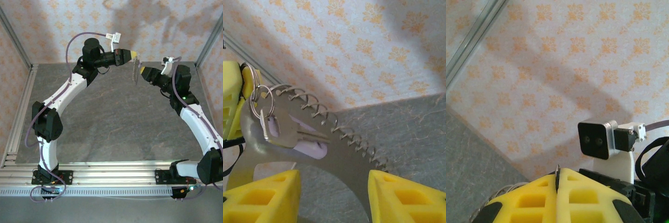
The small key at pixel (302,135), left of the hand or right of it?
left

